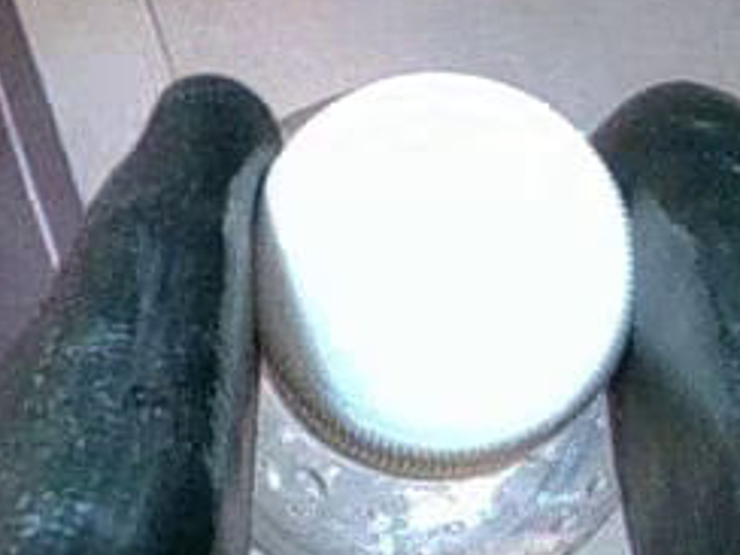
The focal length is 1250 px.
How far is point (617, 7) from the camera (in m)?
0.78
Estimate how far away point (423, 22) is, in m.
0.79
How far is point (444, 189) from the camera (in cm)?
8.7
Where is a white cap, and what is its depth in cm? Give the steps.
Pixel: (441, 232)
Endpoints: (444, 74), (444, 474)
Size in pixels = 474 − 74 = 400 px
Real size ≈ 2.9 cm
Depth = focal length × real size ÷ size in pixels = 1250 × 2.9 ÷ 400 = 9.1 cm
